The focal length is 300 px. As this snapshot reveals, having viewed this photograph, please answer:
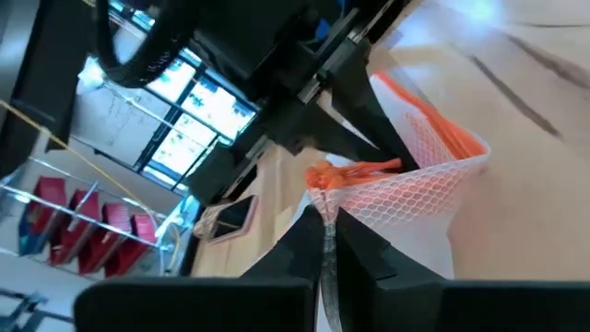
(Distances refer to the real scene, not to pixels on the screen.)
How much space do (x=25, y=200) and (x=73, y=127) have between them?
84.5 cm

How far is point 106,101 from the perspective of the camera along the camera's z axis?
116.19 inches

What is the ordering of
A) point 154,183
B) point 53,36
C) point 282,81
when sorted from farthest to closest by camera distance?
point 154,183, point 53,36, point 282,81

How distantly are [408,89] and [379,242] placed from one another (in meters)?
0.33

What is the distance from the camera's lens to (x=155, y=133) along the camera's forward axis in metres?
3.23

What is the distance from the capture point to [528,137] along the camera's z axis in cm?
21.4

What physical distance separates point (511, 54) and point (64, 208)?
12.323ft

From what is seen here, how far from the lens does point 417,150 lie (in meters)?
0.19

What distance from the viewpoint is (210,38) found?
0.12 meters

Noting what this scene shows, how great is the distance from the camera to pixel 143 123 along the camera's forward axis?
10.362 feet

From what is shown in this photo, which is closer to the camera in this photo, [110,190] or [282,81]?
[282,81]

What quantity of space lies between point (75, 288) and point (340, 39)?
4.25 metres

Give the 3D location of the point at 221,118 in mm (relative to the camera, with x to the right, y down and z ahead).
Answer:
(-849, -562, 3333)

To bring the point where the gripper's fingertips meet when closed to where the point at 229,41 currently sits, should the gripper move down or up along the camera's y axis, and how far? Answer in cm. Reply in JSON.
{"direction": "up", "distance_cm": 7.1}

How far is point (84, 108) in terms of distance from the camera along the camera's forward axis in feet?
9.63

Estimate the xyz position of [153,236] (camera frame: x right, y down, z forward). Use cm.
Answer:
(-168.1, 78.8, 346.1)

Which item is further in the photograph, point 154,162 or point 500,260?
point 154,162

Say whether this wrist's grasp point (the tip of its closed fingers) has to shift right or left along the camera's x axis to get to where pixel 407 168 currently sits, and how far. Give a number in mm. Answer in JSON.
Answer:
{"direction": "right", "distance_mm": 53}

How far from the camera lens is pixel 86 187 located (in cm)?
317.3

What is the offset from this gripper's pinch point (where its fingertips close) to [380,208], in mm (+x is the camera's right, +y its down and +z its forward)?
(26, -2, 20)

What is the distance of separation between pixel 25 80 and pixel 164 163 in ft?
4.64

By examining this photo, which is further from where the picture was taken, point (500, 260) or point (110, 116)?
point (110, 116)

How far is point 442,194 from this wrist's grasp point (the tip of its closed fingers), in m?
0.07

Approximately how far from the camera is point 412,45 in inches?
15.90

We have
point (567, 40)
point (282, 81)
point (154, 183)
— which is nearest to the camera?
point (282, 81)

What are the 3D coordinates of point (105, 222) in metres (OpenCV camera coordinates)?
(-2.062, 0.577, 3.176)

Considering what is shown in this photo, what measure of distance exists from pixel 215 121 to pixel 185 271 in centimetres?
290.7
